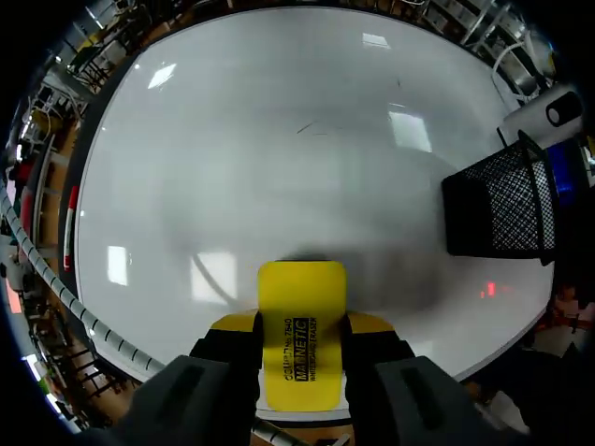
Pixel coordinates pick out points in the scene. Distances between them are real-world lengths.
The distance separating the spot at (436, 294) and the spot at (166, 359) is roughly 0.266 meters.
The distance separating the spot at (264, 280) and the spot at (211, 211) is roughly 0.077 meters.
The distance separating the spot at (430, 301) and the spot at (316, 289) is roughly 0.113 meters.
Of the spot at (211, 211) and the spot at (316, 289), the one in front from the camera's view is the spot at (316, 289).
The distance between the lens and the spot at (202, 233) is 0.144 meters.
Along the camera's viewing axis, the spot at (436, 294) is 0.131 meters out.
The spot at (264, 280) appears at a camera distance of 0.102 meters.
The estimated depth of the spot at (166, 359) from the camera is 0.130 meters.
